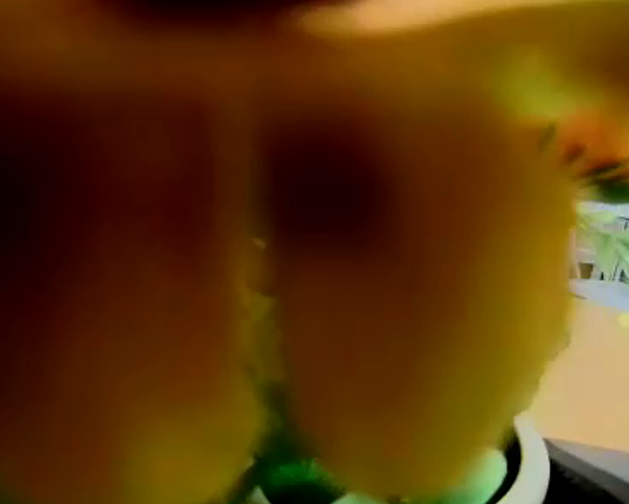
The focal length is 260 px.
Which is further off, the point at (614, 441) or the point at (617, 408)?
The point at (617, 408).
Distance from the point at (617, 408) to the point at (580, 415)? Round it.
5 cm.
Depth to the point at (598, 384), please. Round it.
13 cm.
Estimate the camera's range to the point at (580, 415). Round it.
11 cm.
What distance is there between the point at (614, 441) and the point at (598, 384)? Round it.
8 cm.
